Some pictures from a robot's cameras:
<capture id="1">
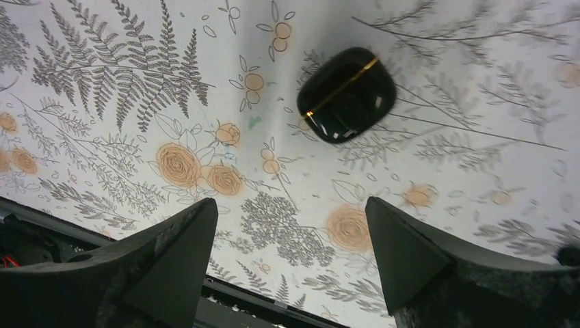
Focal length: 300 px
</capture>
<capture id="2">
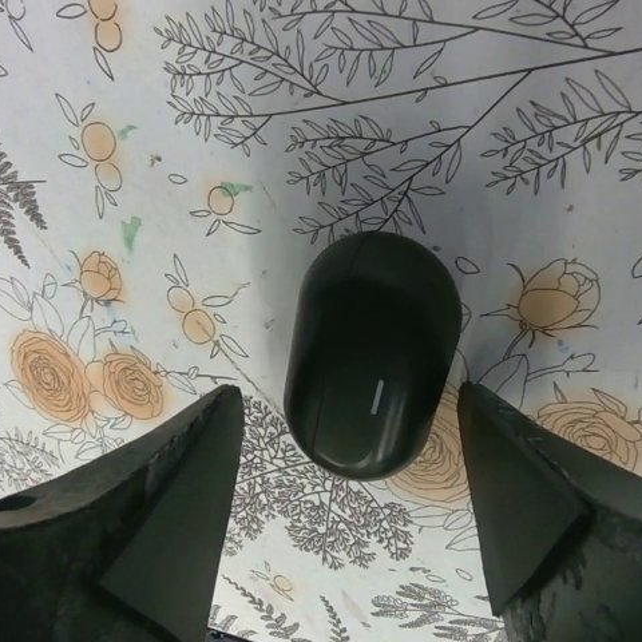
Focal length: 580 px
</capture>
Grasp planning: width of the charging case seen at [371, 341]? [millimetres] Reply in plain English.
Just about 37 millimetres.

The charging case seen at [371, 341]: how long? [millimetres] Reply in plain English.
around 59 millimetres

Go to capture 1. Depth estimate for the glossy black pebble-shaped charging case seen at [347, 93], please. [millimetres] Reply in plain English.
That's 159 millimetres.

